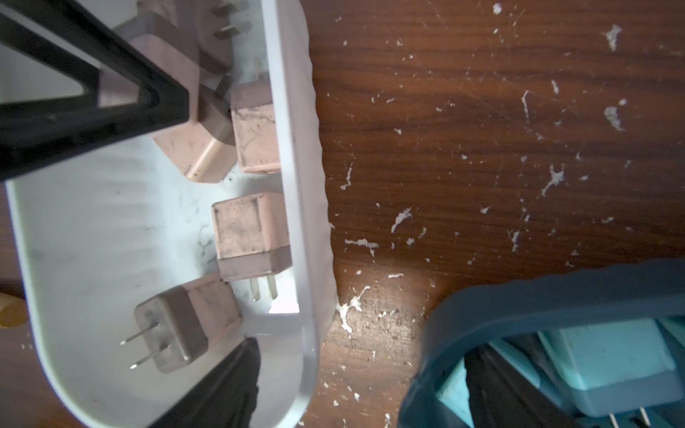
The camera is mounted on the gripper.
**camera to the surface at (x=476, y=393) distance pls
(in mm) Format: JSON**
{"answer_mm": 83}

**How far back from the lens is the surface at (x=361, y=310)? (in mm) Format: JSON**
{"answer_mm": 159}

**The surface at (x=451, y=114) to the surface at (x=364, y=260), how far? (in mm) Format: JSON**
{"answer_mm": 98}

